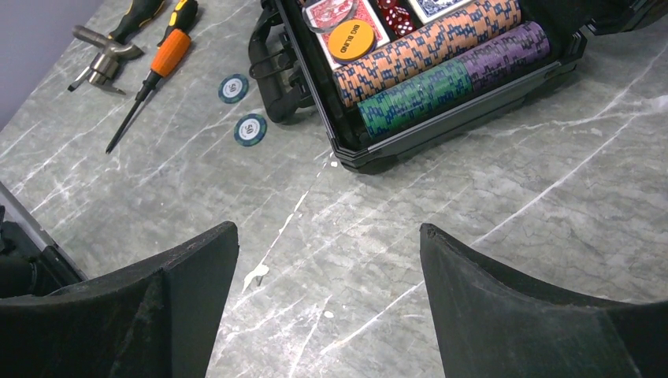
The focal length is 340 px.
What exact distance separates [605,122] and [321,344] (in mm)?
307

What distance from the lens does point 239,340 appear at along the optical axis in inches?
12.48

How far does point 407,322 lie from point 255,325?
140mm

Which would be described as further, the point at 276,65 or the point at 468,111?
the point at 276,65

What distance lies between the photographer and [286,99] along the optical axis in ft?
1.136

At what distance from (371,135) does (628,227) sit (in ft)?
0.695

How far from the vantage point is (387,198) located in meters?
0.318

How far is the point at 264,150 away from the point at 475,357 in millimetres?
321

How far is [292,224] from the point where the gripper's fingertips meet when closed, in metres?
0.193

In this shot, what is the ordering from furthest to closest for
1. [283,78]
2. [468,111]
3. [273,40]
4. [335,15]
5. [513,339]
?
[273,40]
[283,78]
[335,15]
[468,111]
[513,339]

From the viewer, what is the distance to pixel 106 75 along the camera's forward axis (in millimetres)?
470

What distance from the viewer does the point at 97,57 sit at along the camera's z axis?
46.6 cm

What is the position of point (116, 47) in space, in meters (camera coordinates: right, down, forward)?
(-0.311, -0.195, 0.471)

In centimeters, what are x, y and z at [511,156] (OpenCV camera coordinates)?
(15.0, -2.7, 29.8)

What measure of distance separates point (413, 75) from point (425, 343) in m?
0.233

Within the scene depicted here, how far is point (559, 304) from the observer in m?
0.061

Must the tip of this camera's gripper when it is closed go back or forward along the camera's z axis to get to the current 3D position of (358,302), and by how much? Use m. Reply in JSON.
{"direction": "forward", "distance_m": 0.148}

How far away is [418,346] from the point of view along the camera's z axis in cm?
27.4

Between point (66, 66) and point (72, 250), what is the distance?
1.003ft

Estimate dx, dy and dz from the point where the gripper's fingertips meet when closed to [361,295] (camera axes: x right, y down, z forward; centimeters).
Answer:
(2.5, 7.6, 14.9)

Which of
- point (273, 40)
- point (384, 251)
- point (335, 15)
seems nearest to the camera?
point (384, 251)

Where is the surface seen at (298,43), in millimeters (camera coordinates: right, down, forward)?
(-42, -144, 341)

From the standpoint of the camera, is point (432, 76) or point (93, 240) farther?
point (93, 240)

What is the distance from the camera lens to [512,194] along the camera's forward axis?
0.288 meters

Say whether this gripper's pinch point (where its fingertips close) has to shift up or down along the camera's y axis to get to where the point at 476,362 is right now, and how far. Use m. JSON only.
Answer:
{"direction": "down", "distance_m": 0.026}

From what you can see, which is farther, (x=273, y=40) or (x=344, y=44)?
(x=273, y=40)

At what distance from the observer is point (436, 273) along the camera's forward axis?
121 mm
